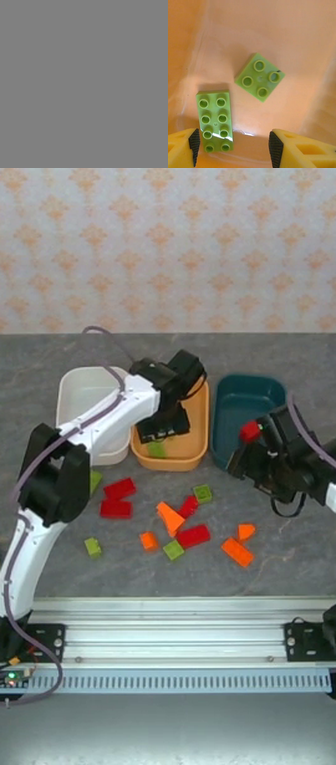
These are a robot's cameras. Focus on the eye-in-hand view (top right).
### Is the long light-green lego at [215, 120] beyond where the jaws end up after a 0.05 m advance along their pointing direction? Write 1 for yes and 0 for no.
0

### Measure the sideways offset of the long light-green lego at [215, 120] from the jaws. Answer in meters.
Left 0.02 m

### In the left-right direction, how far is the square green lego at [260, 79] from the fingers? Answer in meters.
Right 0.02 m

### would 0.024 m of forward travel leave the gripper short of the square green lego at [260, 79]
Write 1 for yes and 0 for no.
1

